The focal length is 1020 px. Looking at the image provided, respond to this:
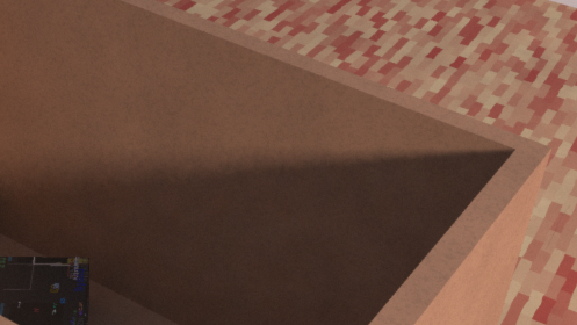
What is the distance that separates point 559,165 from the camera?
0.909 metres

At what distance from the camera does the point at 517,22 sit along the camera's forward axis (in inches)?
45.56

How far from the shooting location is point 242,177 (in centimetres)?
59.0

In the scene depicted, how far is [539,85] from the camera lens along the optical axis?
3.395 feet

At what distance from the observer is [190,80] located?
1.899 ft

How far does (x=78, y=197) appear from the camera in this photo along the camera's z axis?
2.214 feet
